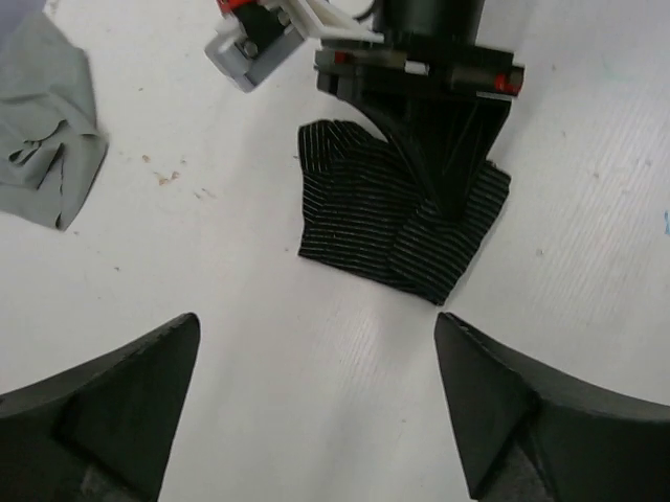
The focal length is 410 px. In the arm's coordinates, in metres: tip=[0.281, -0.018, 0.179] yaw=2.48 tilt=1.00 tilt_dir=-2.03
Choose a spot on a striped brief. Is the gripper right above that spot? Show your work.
Striped brief: at (366, 224)
Going straight down, the gripper lands at: (392, 314)
Offset right in the picture ~ -0.019 m
Offset up in the picture ~ 0.068 m
Picture right, in the arm's axes = (cos(yaw), sin(yaw)) = (cos(2.48), sin(2.48)) = (-0.789, 0.614)
Picture up, in the arm's axes = (-sin(yaw), cos(yaw)) = (-0.614, -0.789)
Move = offset right * picture right + offset up * picture up = -0.019 * (-0.789, 0.614) + 0.068 * (-0.614, -0.789) = (-0.027, -0.065) m
Target = tip + move = (0.281, -0.018) + (-0.027, -0.065) = (0.254, -0.083) m
Distance to move = sqrt((-0.027)**2 + (-0.065)**2) = 0.070 m
Lined up (within 0.02 m)? 0.070 >= 0.02, so no
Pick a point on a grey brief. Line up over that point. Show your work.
Grey brief: at (42, 126)
Going straight down, the gripper lands at: (392, 314)
Offset right in the picture ~ -0.348 m
Offset up in the picture ~ 0.184 m
Picture right, in the arm's axes = (cos(yaw), sin(yaw)) = (cos(2.48), sin(2.48)) = (-0.789, 0.614)
Picture up, in the arm's axes = (-sin(yaw), cos(yaw)) = (-0.614, -0.789)
Move = offset right * picture right + offset up * picture up = -0.348 * (-0.789, 0.614) + 0.184 * (-0.614, -0.789) = (0.162, -0.359) m
Target = tip + move = (0.281, -0.018) + (0.162, -0.359) = (0.443, -0.377) m
Distance to move = sqrt(0.162**2 + (-0.359)**2) = 0.394 m
Lined up already (within 0.02 m)? 0.394 >= 0.02, so no
